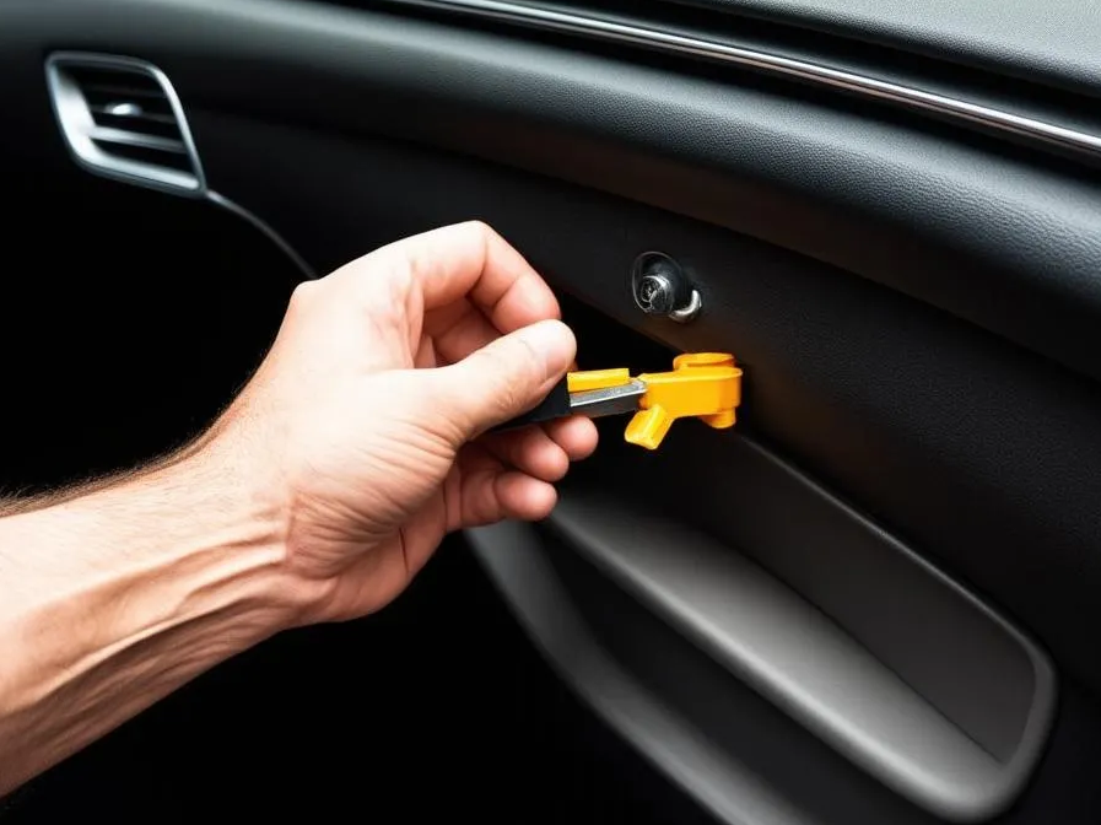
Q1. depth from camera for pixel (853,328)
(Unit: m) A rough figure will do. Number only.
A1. 0.60

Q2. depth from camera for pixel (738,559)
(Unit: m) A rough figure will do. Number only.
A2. 0.71

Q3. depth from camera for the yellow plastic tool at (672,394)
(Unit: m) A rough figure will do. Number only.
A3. 0.63

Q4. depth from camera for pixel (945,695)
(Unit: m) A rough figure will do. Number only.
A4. 0.66

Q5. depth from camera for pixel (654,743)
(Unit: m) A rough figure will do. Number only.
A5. 0.75

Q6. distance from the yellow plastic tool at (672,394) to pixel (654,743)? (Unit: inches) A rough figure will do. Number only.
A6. 6

